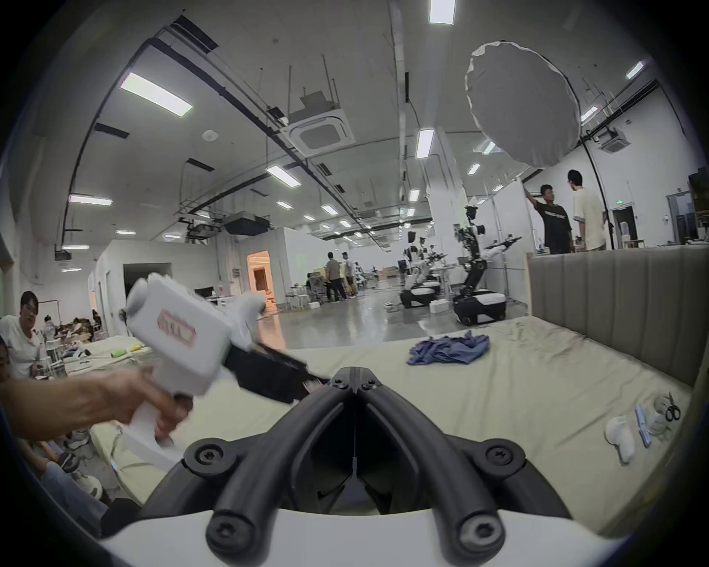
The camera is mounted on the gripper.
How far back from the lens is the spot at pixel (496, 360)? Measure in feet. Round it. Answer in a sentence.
The distance between the camera and the spot at pixel (496, 360) comes out to 2 ft.
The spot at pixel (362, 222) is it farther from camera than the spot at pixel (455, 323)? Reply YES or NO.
YES
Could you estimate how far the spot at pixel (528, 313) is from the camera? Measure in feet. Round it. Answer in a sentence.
Looking through the camera, the spot at pixel (528, 313) is about 3 ft away.
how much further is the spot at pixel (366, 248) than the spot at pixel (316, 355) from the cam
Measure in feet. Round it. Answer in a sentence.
The front-to-back separation from the spot at pixel (316, 355) back to the spot at pixel (366, 248) is 23 ft.
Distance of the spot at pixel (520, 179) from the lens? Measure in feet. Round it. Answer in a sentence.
From the lens, the spot at pixel (520, 179) is about 6 ft away.
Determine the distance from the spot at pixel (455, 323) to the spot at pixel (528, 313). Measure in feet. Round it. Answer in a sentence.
The spot at pixel (528, 313) lies at a distance from the spot at pixel (455, 323) of about 5 ft.
